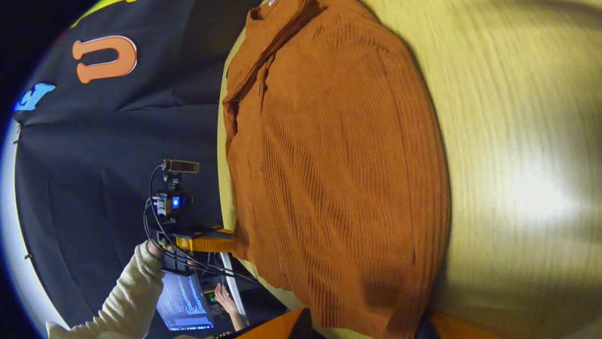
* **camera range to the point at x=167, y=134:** 101.5 centimeters
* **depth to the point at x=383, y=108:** 13.4 centimeters
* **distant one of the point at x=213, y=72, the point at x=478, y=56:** the point at x=213, y=72
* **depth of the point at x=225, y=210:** 71.5 centimeters
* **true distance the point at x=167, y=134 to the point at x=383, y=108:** 111.3 centimeters
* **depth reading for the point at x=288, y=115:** 23.9 centimeters
